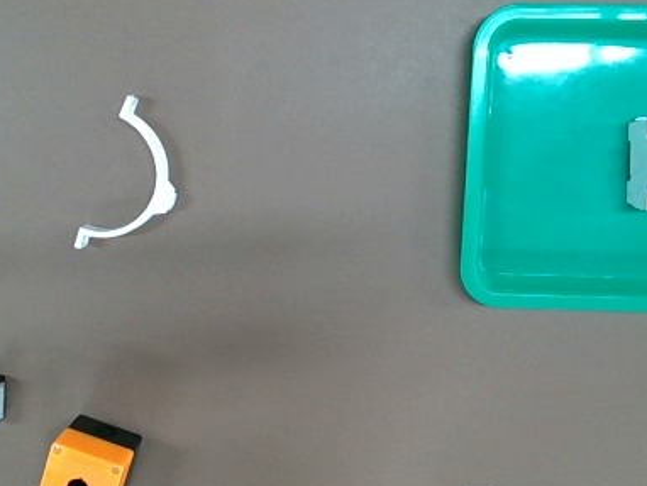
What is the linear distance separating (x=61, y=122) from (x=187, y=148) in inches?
4.78

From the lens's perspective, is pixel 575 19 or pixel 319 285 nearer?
pixel 575 19

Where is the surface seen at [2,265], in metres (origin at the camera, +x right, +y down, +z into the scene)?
(-0.319, 0.022, 0.644)

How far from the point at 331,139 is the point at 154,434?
0.350 metres

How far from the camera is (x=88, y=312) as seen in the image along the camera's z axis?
0.649m

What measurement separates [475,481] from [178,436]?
0.308 meters

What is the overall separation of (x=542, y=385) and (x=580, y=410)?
47 mm

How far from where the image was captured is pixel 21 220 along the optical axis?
635mm

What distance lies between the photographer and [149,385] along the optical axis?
0.660m

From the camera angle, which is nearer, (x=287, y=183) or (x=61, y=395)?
(x=287, y=183)

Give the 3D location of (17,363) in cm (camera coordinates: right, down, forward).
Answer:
(-31.4, 12.4, 66.2)

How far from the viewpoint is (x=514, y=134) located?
1.973 ft

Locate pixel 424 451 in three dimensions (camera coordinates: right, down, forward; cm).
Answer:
(10.2, 21.2, 65.9)

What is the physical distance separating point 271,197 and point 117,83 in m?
0.177

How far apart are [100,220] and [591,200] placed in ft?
1.523

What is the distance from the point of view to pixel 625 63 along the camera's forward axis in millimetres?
586

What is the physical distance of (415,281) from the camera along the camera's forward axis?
2.064 ft

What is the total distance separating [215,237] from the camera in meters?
0.630

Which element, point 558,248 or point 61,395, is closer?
point 558,248

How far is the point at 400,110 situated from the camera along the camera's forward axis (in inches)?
23.69

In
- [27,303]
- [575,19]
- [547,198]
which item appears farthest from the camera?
[27,303]

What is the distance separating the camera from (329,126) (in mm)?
607

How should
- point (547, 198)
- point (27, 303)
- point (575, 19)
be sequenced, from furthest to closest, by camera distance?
point (27, 303), point (547, 198), point (575, 19)
